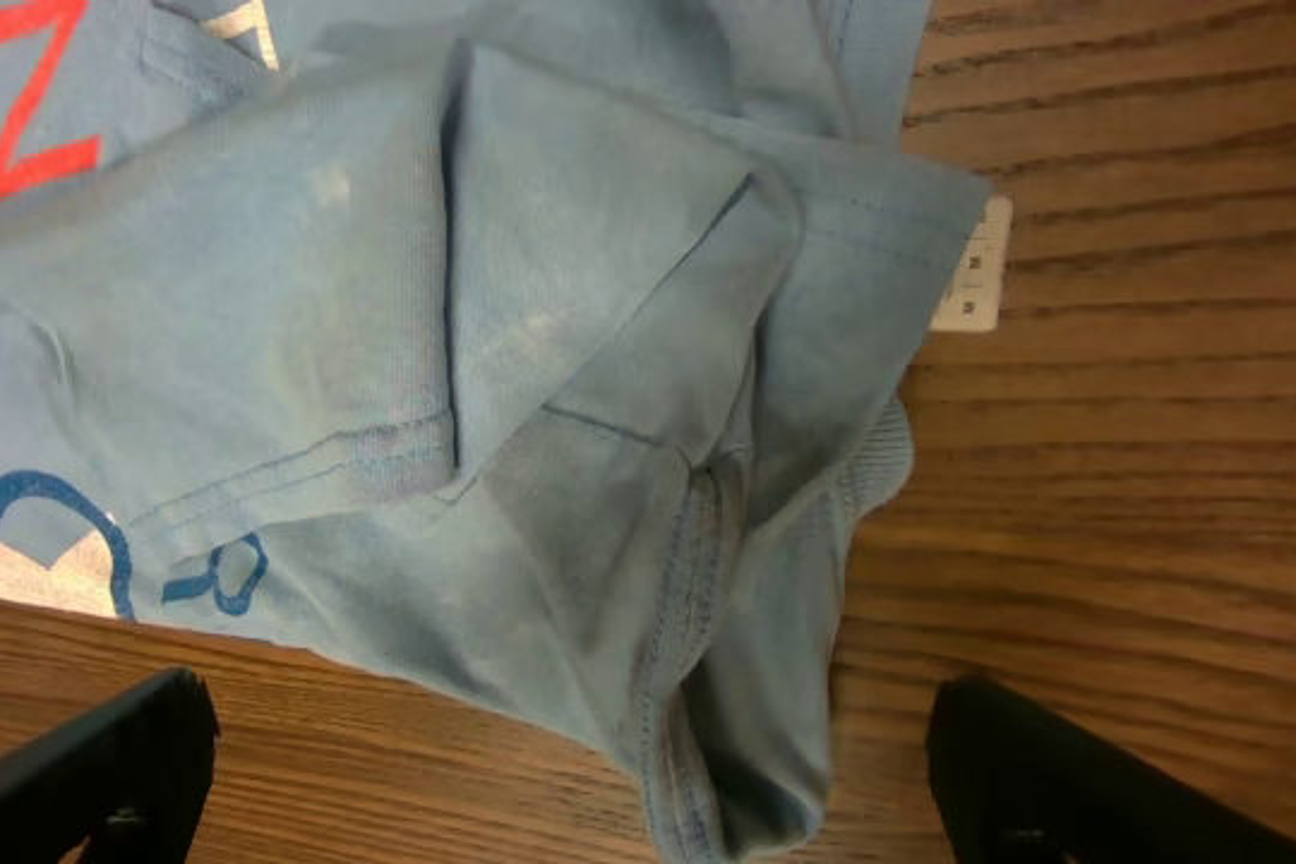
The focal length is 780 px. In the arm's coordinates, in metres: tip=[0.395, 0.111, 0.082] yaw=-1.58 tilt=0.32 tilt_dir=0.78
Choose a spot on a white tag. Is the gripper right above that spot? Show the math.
White tag: at (973, 296)
Spot straight below the gripper: (640, 551)
Gap right in the picture ≈ 0.062 m
Gap up in the picture ≈ 0.048 m
Picture right, in the arm's axes = (cos(yaw), sin(yaw)) = (cos(-1.58), sin(-1.58)) = (-0.009, -1.000)
Picture up, in the arm's axes = (-sin(yaw), cos(yaw)) = (1.000, -0.009)
Move = gap right * picture right + gap up * picture up = 0.062 * (-0.009, -1.000) + 0.048 * (1.000, -0.009) = (0.047, -0.062) m
Target = tip + move = (0.395, 0.111) + (0.047, -0.062) = (0.442, 0.049) m
Length of the move = sqrt(0.047^2 + (-0.062)^2) = 0.078 m
Lined up (within 0.02 m)? 0.078 >= 0.02, so no
